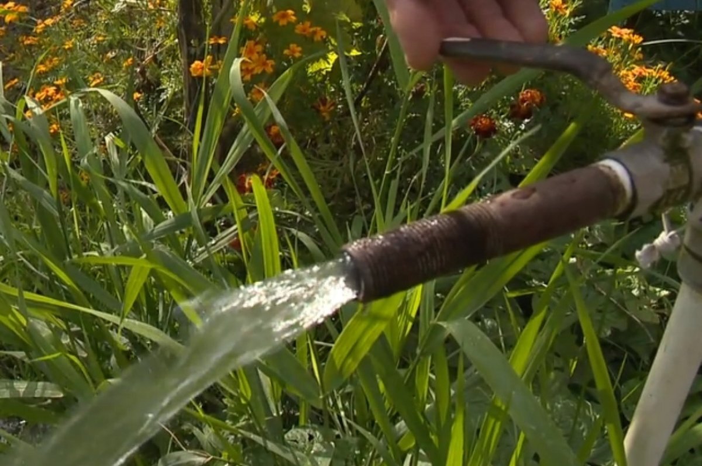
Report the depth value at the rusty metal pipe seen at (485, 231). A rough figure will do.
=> 61 cm.
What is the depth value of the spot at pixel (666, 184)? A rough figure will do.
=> Roughly 66 cm from the viewpoint.
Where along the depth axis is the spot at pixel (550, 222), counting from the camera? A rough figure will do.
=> About 61 cm from the camera.
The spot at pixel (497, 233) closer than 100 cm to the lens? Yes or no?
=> Yes.
